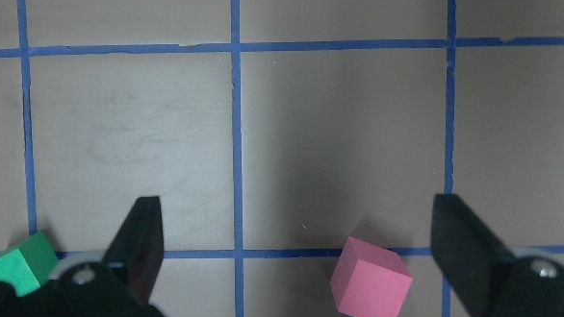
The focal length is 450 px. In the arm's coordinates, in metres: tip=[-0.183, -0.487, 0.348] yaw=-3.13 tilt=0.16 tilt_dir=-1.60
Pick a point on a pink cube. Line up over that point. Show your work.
Pink cube: pixel (370, 281)
Where the gripper would land: (279, 114)
Error right in the image ≈ 0.088 m
Error up in the image ≈ -0.168 m
Image right, in the arm's axes = (cos(yaw), sin(yaw)) = (cos(-3.13), sin(-3.13)) = (-1.000, -0.012)
Image up, in the arm's axes = (-sin(yaw), cos(yaw)) = (0.012, -1.000)
Move = error right × image right + error up × image up = 0.088 × (-1.000, -0.012) + (-0.168) × (0.012, -1.000) = (-0.090, 0.167) m
Target = tip + move = (-0.183, -0.487) + (-0.090, 0.167) = (-0.273, -0.320) m
Length of the move = √((-0.090)² + 0.167²) = 0.190 m
Lined up already (within 0.02 m)? 0.190 ≥ 0.02, so no
